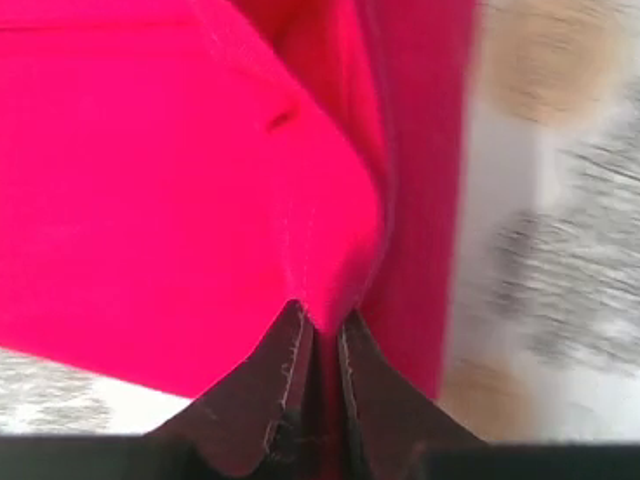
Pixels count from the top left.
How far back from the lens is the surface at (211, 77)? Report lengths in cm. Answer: Approximately 23.7 centimetres
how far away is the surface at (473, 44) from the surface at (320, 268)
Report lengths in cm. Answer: Approximately 9.6 centimetres
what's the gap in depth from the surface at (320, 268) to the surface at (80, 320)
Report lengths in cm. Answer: Approximately 12.0 centimetres
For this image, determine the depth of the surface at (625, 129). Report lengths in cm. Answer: Approximately 18.6 centimetres
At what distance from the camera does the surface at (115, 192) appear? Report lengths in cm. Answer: Approximately 25.5 centimetres
